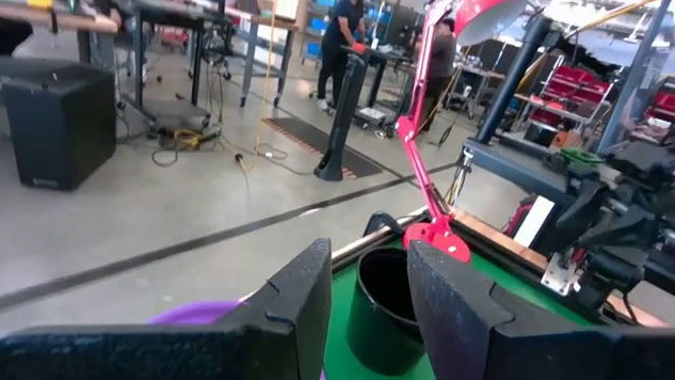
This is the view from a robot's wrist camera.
Q: Range to the spot at column 105, row 103?
(A) 2.14 m (B) 3.84 m
A: (A)
Q: What's the camera's distance to the spot at column 79, row 101?
(A) 1.84 m (B) 0.82 m (C) 1.23 m (D) 2.75 m
A: (A)
Q: Camera-wise, the spot at column 41, row 179 or the spot at column 128, row 115, which is closer?
(A) the spot at column 128, row 115 (B) the spot at column 41, row 179
A: (B)
Q: Compute the norm of the vector from the spot at column 197, row 70 to the spot at column 128, row 115.
(A) 3.22 m (B) 0.80 m (C) 0.40 m (D) 1.61 m
A: (B)
Q: Looking at this photo, what's the depth of the spot at column 223, row 154?
(A) 4.50 m (B) 2.86 m
A: (B)
Q: the depth at the spot at column 197, row 70?
(A) 6.90 m (B) 3.37 m
A: (B)
Q: Can you measure the spot at column 105, row 103 to the spot at column 223, row 154?
(A) 0.91 m (B) 1.77 m (C) 6.72 m (D) 3.45 m
A: (A)
Q: How far into the scene is the spot at column 172, row 16, counting from the camera?
(A) 4.42 m (B) 2.70 m (C) 11.88 m (D) 7.25 m
A: (B)
